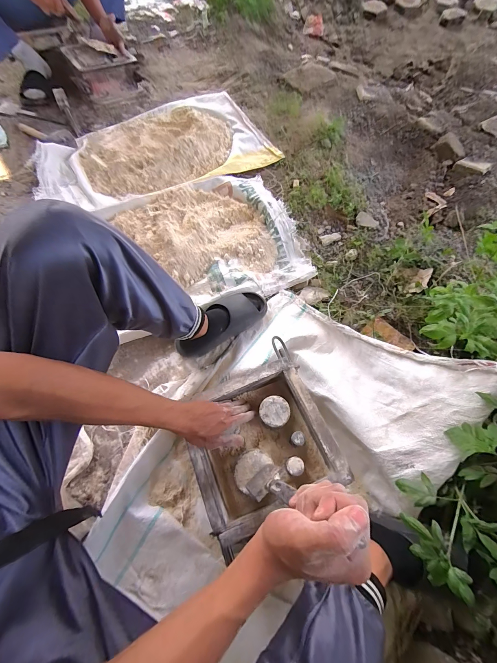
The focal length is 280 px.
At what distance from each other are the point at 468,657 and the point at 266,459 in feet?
1.48

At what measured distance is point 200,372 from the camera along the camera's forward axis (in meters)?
0.68

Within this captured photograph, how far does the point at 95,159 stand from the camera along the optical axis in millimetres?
1007

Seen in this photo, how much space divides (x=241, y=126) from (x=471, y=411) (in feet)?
3.84

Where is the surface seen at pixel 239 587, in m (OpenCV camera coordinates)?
(-0.007, 0.204, 0.224)

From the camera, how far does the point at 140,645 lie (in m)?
0.21

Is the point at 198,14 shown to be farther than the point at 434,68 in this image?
No

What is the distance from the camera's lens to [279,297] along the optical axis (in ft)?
2.58

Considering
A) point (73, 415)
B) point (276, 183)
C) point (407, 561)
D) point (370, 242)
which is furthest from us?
point (276, 183)

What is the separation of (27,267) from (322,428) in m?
0.48

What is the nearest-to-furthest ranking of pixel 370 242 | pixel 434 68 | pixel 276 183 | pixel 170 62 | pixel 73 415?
pixel 73 415 → pixel 370 242 → pixel 276 183 → pixel 170 62 → pixel 434 68

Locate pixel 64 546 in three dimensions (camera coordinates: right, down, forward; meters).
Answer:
(-0.218, 0.256, 0.333)

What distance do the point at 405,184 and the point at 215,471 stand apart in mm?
1115

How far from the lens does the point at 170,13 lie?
61.37 inches

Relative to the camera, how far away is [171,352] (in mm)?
718

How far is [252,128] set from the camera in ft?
3.54

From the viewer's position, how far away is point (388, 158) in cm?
108.3

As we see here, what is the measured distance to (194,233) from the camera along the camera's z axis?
822 mm

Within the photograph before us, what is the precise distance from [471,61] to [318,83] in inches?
32.18

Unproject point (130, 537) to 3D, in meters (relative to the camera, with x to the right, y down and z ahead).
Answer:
(-0.222, 0.387, 0.526)

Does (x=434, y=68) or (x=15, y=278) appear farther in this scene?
(x=434, y=68)

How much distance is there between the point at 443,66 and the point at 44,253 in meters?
2.76

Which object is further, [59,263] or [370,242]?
[370,242]
